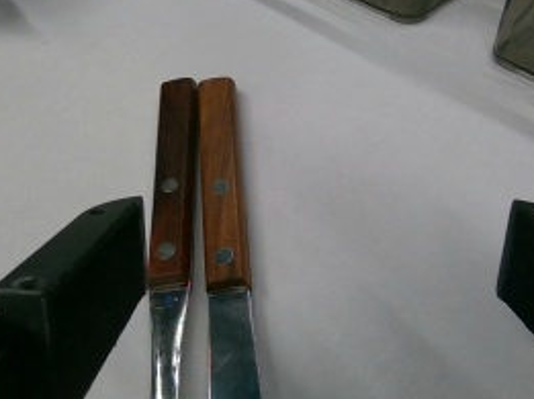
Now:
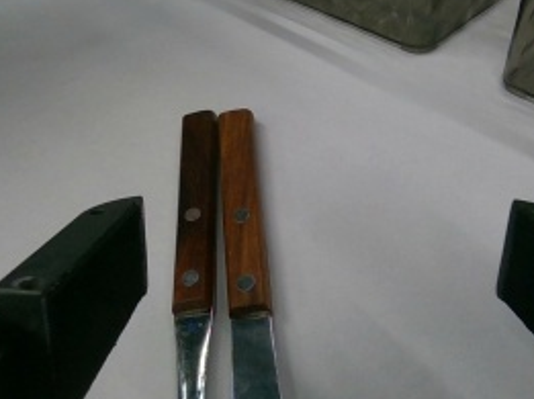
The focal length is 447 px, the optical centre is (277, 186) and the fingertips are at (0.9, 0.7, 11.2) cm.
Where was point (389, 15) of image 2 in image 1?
out of view
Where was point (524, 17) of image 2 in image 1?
out of view
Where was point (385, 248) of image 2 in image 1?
[370, 223]
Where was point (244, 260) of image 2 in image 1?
[223, 233]
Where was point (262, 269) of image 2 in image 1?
[242, 242]
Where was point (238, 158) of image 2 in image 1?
[218, 128]
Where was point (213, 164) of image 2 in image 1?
[192, 134]
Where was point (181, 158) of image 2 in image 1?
[158, 127]
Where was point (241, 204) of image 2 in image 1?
[221, 175]
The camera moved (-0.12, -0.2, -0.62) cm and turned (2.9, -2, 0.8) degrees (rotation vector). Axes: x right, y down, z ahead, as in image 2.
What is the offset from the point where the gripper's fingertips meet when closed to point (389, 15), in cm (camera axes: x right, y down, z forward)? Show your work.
In image 1: out of view, so can't triangulate
Depth ≈ 22.0 cm
Right of the camera = (x − centre x) × depth / focal length = (389 − 277) × 22.0 / 447 = 5.5 cm
Down from the camera = (y − centre y) × depth / focal length = (15 − 186) × 22.0 / 447 = -8.4 cm
Offset = (right, down, depth) − fingertips = (5.5, -8.4, 22.0) − (0.9, 0.7, 11.2) = (4.6, -9.1, 10.8) cm
Between the fingers? no
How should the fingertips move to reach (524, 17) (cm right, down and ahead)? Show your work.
In image 1: out of view, so can't triangulate
Depth ≈ 17.2 cm
Right of the camera = (x − centre x) × depth / focal length = (524 − 277) × 17.2 / 447 = 9.5 cm
Down from the camera = (y − centre y) × depth / focal length = (17 − 186) × 17.2 / 447 = -6.5 cm
Offset = (right, down, depth) − fingertips = (9.5, -6.5, 17.2) − (0.9, 0.7, 11.2) = (8.6, -7.2, 6.0) cm
Between the fingers? no
